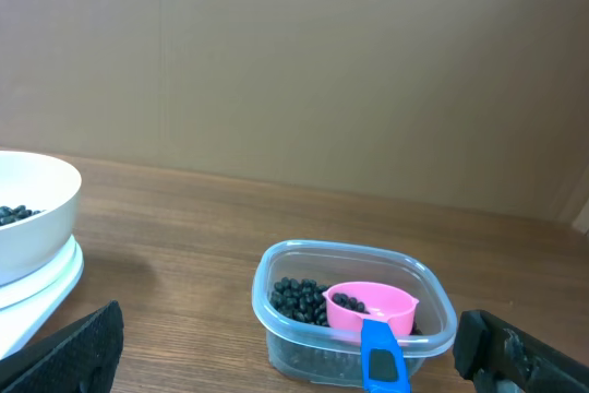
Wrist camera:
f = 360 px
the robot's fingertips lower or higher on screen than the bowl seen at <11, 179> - lower
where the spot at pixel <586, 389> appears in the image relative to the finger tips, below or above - below
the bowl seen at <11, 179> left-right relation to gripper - left
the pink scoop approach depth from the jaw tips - 17.5cm
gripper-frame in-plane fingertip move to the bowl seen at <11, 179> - 29.2cm to the left; 6.2cm down
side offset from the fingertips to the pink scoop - 8.3cm to the right
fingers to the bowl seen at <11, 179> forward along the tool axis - 25.9cm
